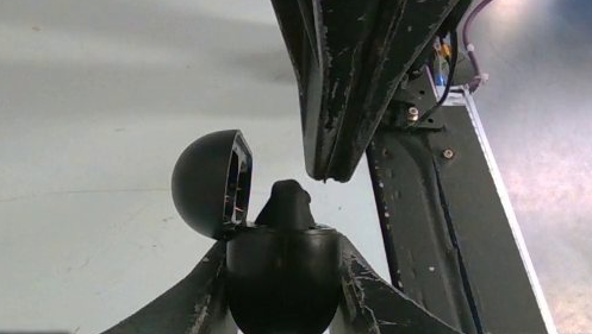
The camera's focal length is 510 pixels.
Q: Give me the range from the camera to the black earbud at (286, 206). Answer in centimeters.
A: 11.4
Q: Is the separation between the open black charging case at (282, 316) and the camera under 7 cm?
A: No.
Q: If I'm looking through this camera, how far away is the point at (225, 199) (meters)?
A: 0.108
